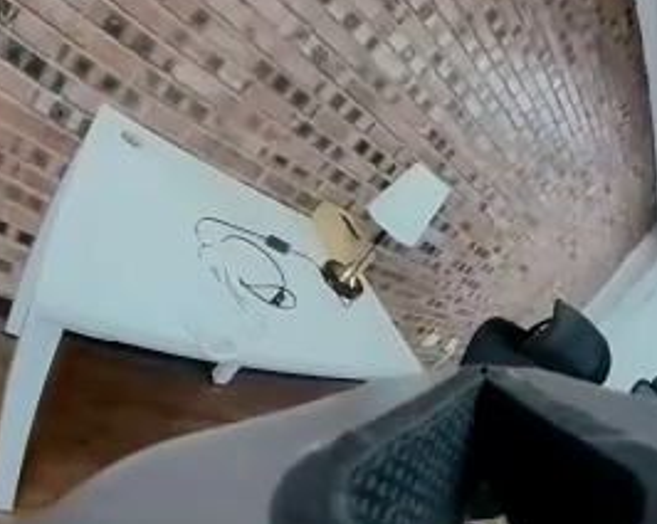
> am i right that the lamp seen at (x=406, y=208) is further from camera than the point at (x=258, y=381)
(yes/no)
no
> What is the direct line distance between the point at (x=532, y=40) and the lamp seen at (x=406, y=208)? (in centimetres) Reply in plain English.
Just about 85.2 centimeters.
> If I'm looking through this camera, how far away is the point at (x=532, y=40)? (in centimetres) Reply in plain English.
Close to 104.6 centimeters.
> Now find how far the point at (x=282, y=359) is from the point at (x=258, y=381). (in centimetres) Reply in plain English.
Looks like 107.4 centimeters.
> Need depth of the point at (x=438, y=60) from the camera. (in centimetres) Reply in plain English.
Maybe 101.4 centimeters.
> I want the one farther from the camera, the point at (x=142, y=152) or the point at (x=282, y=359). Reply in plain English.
Looks like the point at (x=142, y=152).
